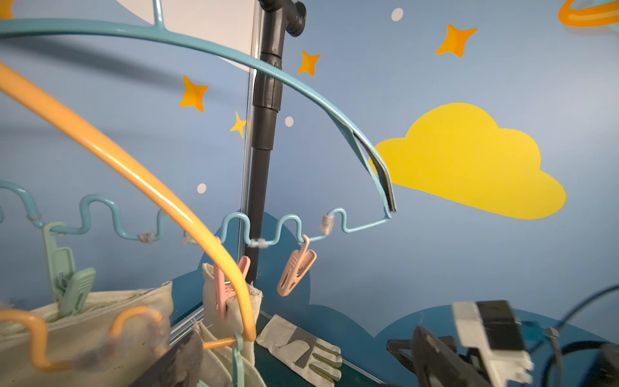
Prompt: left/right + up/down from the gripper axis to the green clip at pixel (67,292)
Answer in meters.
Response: left 0.171, then down 0.031

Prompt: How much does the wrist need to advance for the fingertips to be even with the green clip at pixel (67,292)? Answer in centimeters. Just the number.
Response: 5.1

